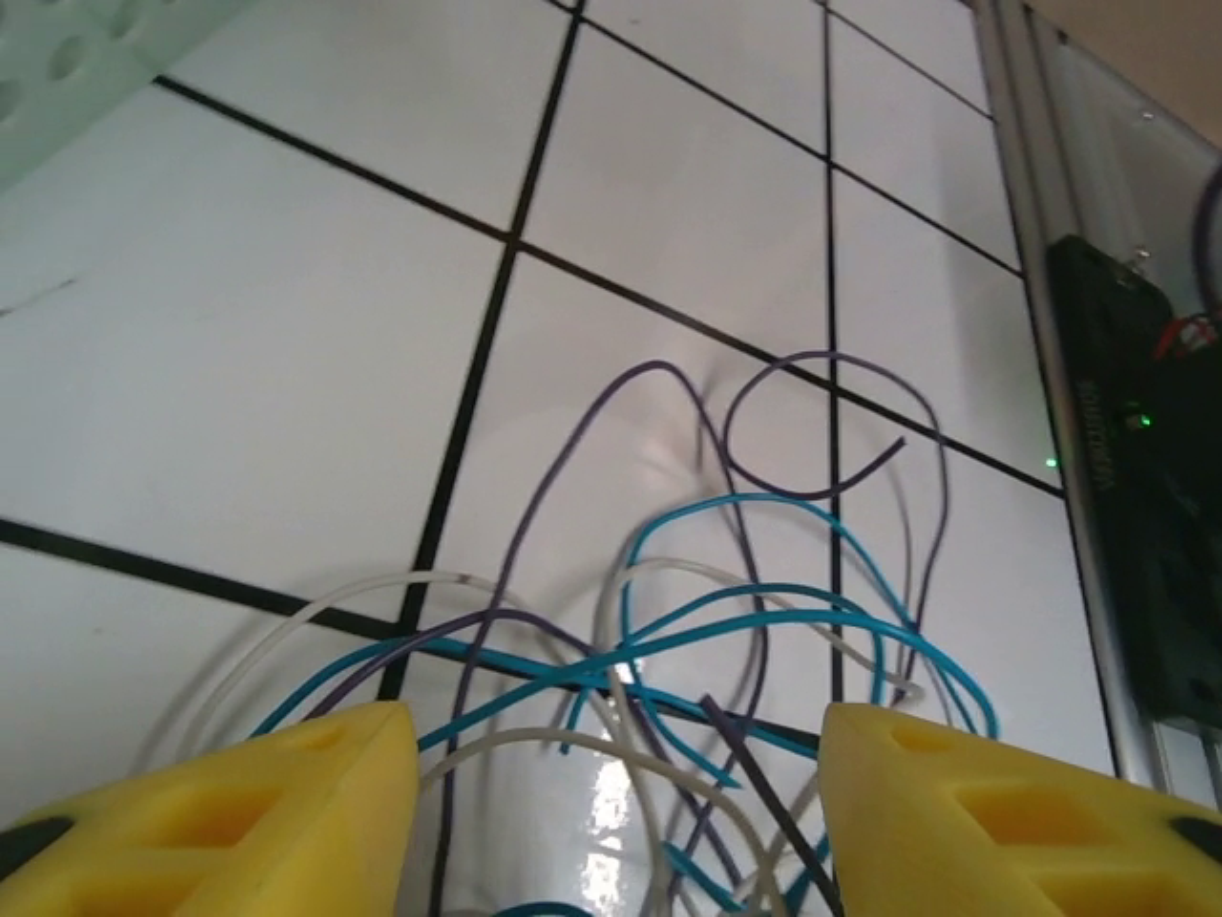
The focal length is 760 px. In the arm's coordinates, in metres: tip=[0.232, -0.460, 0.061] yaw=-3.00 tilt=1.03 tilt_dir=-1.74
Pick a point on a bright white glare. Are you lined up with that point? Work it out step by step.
Bright white glare: at (611, 791)
Spot straight below the gripper: (488, 777)
Error right in the picture ≈ 0.025 m
Error up in the picture ≈ -0.002 m
Picture right, in the arm's axes = (cos(yaw), sin(yaw)) = (cos(-3.00), sin(-3.00)) = (-0.990, -0.141)
Picture up, in the arm's axes = (-sin(yaw), cos(yaw)) = (0.141, -0.990)
Move = error right × picture right + error up × picture up = 0.025 × (-0.990, -0.141) + (-0.002) × (0.141, -0.990) = (-0.025, -0.002) m
Goal = tip + move = (0.232, -0.460) + (-0.025, -0.002) = (0.207, -0.462) m
Distance to move = √((-0.025)² + (-0.002)²) = 0.025 m
Lined up (within 0.02 m)? 0.025 ≥ 0.02, so no
